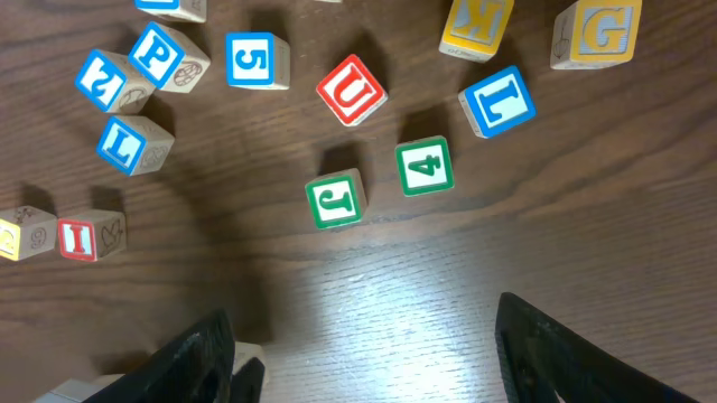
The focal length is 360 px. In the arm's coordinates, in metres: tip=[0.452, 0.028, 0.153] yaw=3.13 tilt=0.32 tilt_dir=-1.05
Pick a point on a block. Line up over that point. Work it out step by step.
Block: pixel (598, 22)
Where the gripper would land: (394, 214)
Gap right in the image ≈ 0.103 m
Gap up in the image ≈ 0.110 m
Image right, in the arm's axes = (cos(yaw), sin(yaw)) = (cos(3.13), sin(3.13)) = (-1.000, 0.012)
Image up, in the arm's axes = (-sin(yaw), cos(yaw)) = (-0.012, -1.000)
Move = gap right · image right + gap up · image up = 0.103 · (-1.000, 0.012) + 0.110 · (-0.012, -1.000) = (-0.104, -0.109) m
Target = tip + move = (0.452, 0.028) + (-0.104, -0.109) = (0.348, -0.081) m
Distance to move = √((-0.104)² + (-0.109)²) = 0.151 m
Lined up to begin with (within 0.02 m)? 0.151 ≥ 0.02, so no
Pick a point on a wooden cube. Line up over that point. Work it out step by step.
Wooden cube: pixel (28, 224)
Where the gripper would land: (394, 214)
Gap right in the image ≈ -0.276 m
Gap up in the image ≈ -0.013 m
Image right, in the arm's axes = (cos(yaw), sin(yaw)) = (cos(3.13), sin(3.13)) = (-1.000, 0.012)
Image up, in the arm's axes = (-sin(yaw), cos(yaw)) = (-0.012, -1.000)
Move = gap right · image right + gap up · image up = -0.276 · (-1.000, 0.012) + (-0.013) · (-0.012, -1.000) = (0.276, 0.010) m
Target = tip + move = (0.452, 0.028) + (0.276, 0.010) = (0.728, 0.038) m
Distance to move = √(0.276² + 0.010²) = 0.276 m
Lined up to begin with (within 0.02 m)? 0.276 ≥ 0.02, so no
